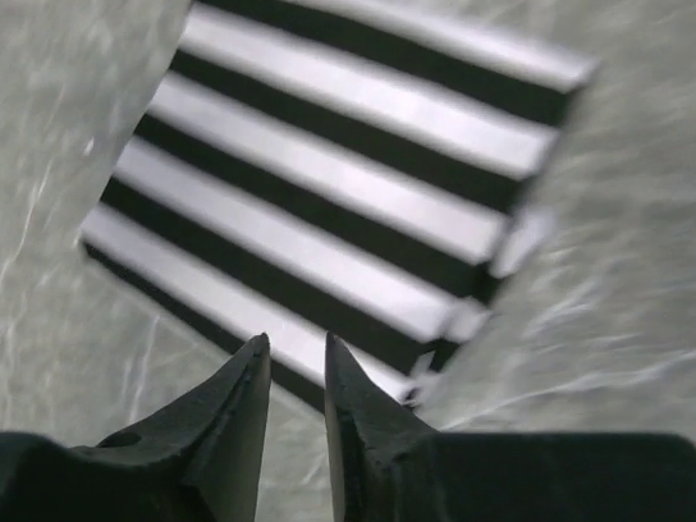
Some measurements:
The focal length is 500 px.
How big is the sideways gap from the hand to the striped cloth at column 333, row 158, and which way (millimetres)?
14 millimetres right
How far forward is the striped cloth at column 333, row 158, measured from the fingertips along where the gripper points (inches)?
around 5 inches
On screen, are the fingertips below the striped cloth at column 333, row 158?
yes
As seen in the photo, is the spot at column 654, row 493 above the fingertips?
no
